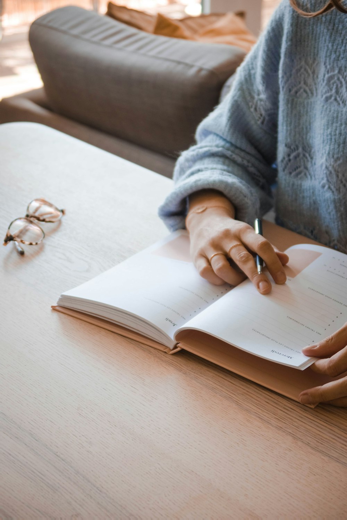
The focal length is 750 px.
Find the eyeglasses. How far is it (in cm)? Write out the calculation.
Position in the image: (30, 224)
Edge pixels: (3, 245), (53, 204)
Size in the image = √((53 - 3)² + (245 - 204)²) = 65 px
Physical size ≈ 9.0 cm
Depth = focal length × physical size / size in the image = 750 × 9.0 / 65 = 103.8 cm
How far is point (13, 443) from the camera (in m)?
0.762
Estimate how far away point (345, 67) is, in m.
0.997
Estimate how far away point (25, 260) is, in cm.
99.9
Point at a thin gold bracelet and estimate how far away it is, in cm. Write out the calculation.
Position in the image: (204, 208)
Edge pixels: (187, 212), (230, 208)
Size in the image = √((230 - 187)² + (212 - 208)²) = 43 px
Physical size ≈ 5.9 cm
Depth = focal length × physical size / size in the image = 750 × 5.9 / 43 = 102.9 cm
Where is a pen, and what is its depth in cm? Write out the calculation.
Position in the image: (257, 257)
Edge pixels: (258, 218), (259, 274)
Size in the image = √((259 - 258)² + (274 - 218)²) = 56 px
Physical size ≈ 7.2 cm
Depth = focal length × physical size / size in the image = 750 × 7.2 / 56 = 96.4 cm
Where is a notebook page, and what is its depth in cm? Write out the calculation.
Position in the image: (151, 287)
Edge pixels: (59, 298), (229, 286)
Size in the image = √((229 - 59)² + (298 - 286)²) = 170 px
Physical size ≈ 20.8 cm
Depth = focal length × physical size / size in the image = 750 × 20.8 / 170 = 91.8 cm
